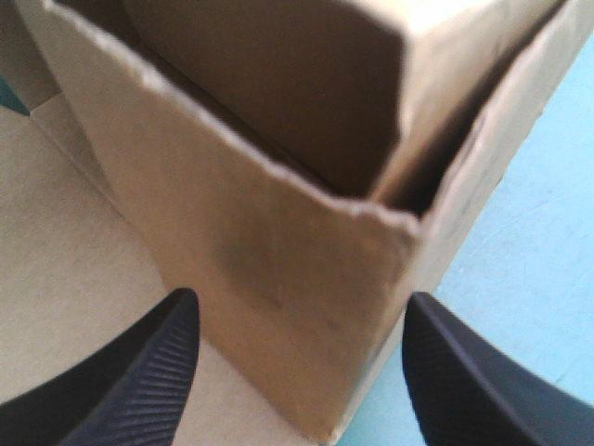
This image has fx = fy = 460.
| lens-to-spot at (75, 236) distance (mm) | 272 |
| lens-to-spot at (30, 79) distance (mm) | 323 |
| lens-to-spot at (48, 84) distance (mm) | 330 |
